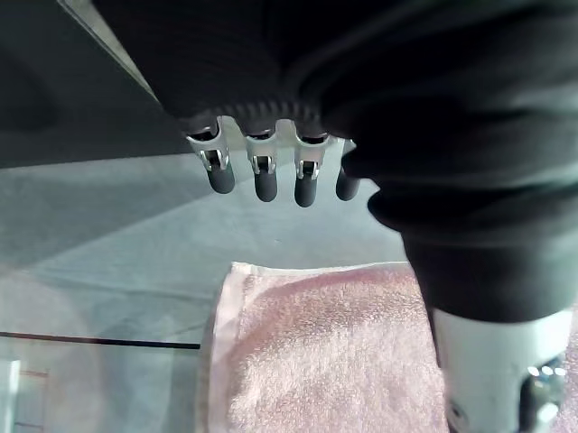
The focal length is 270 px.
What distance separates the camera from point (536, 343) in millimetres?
52

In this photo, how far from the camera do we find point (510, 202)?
0.047 meters

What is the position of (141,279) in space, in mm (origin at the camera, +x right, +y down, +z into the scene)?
(-158, 53, 278)

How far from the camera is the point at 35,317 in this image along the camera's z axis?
0.935 feet

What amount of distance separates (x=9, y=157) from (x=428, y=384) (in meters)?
0.454

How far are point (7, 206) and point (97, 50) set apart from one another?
0.874 feet

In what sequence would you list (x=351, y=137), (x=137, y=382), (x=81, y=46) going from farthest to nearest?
(x=137, y=382), (x=81, y=46), (x=351, y=137)

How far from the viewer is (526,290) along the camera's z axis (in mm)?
49

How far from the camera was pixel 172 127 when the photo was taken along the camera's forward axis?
0.833ft

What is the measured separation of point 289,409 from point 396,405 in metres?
0.072

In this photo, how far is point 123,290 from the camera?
0.912ft

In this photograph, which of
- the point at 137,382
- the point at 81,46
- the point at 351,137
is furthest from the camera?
the point at 137,382

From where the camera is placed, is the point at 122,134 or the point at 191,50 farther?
the point at 122,134

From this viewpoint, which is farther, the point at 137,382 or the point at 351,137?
the point at 137,382

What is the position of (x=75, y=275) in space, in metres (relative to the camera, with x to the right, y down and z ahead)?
(-0.232, 0.051, 0.287)

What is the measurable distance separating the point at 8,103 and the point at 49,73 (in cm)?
6.3

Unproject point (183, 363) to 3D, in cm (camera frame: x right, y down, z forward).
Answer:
(-10.7, 12.9, 26.0)

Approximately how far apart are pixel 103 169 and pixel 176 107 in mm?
279

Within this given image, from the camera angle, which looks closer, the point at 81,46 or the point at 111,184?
the point at 81,46

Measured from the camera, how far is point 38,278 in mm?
292

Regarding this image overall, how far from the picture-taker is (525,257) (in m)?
0.048

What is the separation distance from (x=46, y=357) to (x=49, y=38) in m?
0.292

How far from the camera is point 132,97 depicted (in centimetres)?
21.3
